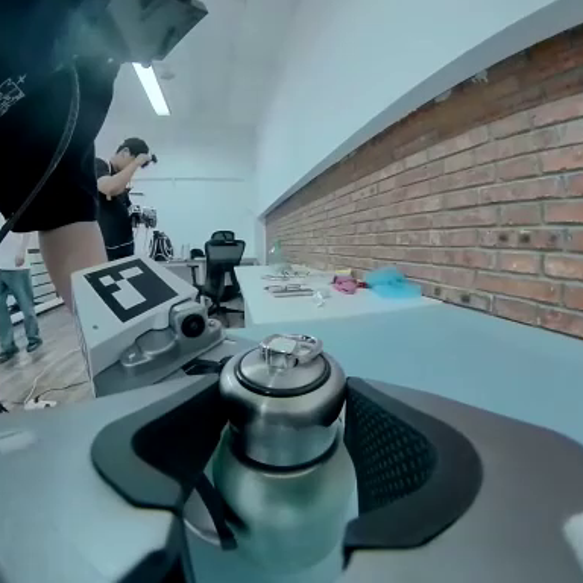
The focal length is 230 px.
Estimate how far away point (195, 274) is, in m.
2.870
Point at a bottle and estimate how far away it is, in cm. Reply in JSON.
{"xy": [281, 463], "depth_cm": 7.6}
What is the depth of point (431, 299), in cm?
66.0
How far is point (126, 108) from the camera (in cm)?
270.6
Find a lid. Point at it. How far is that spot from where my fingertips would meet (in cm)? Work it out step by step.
Where the fingertips would meet: pixel (271, 386), depth ≈ 10.7 cm
Lid: pixel (289, 365), depth ≈ 8.4 cm
Forward = object depth - fingertip depth = 8.4 - 10.7 = -2.3 cm
Right of the fingertips ≈ 0.8 cm
Down from the fingertips ≈ -2.0 cm
Straight-line distance = √(forward² + right² + down²) = √((-2.3)² + 0.8² + (-2.0)²) = 3.2 cm
